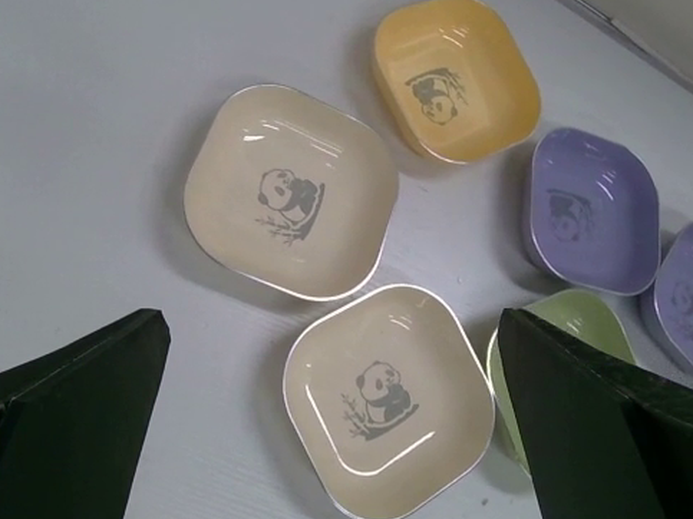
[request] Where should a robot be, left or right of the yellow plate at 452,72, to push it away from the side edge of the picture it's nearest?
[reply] Right.
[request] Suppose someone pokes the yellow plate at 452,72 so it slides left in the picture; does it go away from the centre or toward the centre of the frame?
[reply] Toward the centre.
